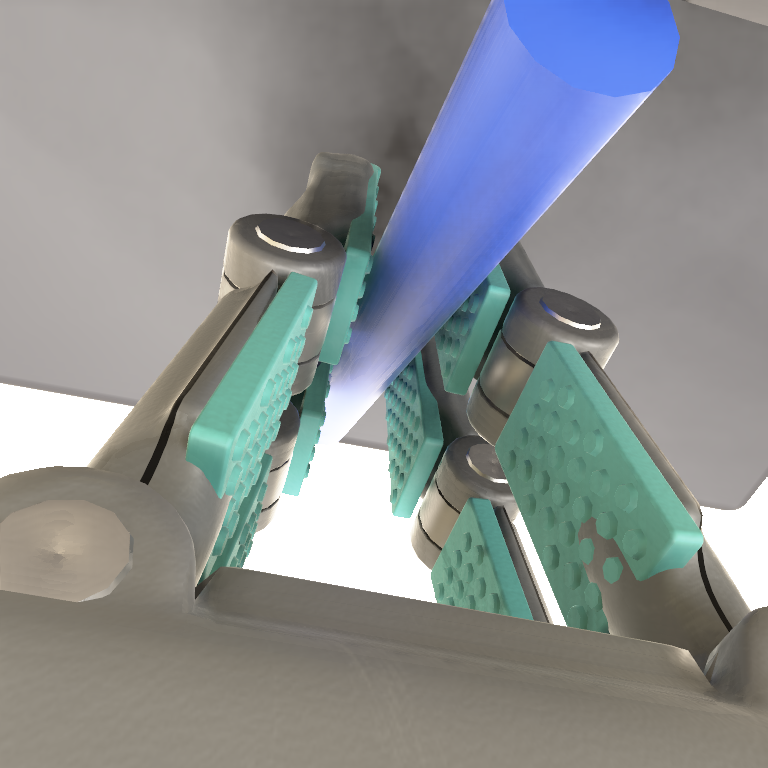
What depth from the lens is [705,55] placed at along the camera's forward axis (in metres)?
0.150

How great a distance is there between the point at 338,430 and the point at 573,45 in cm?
13.6

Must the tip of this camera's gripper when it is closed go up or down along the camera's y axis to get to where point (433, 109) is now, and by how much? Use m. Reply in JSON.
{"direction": "up", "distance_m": 0.055}

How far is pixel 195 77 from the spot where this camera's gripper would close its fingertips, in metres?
0.078

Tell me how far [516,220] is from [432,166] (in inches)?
0.42

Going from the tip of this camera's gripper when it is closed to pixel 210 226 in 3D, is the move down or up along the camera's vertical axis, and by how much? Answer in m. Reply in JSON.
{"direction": "up", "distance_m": 0.030}

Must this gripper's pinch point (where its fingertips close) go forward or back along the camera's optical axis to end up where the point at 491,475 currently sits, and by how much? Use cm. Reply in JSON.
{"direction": "back", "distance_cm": 2.4}

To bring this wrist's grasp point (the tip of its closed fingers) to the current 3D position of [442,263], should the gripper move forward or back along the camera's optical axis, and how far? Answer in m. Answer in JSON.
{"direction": "back", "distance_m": 0.049}

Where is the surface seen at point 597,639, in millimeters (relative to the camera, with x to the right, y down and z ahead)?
(16, 20, 49)

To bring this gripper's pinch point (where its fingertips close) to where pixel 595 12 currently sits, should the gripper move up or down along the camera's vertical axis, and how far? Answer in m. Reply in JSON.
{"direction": "up", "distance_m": 0.018}

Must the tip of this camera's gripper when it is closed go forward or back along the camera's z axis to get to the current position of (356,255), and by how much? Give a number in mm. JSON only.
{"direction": "back", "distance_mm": 38}

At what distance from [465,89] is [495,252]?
2.2 centimetres

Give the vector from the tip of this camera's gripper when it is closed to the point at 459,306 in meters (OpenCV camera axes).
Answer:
(0.012, 0.001, -0.030)

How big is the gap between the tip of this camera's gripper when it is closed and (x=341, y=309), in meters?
0.034

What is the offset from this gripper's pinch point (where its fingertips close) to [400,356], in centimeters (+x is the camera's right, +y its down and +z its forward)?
(0.3, 0.8, -1.5)

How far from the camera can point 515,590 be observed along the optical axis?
88 millimetres

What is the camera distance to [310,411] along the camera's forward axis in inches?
4.20

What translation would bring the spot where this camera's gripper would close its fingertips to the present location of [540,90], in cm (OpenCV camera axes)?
(1.3, -1.1, -7.7)

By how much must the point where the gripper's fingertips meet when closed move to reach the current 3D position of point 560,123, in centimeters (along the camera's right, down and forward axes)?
(1.5, -0.9, -7.5)

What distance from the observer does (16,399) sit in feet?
0.757
